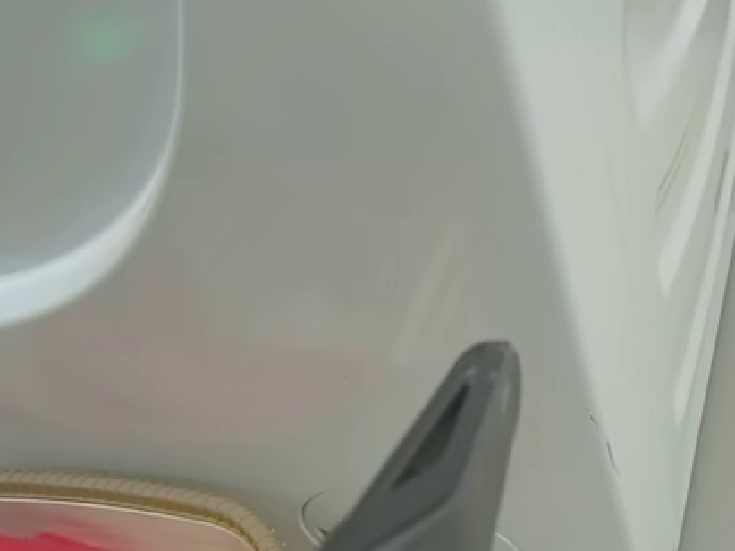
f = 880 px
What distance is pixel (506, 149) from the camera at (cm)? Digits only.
23.2
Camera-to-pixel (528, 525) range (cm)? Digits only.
35.8
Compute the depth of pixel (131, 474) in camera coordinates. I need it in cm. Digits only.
43.0
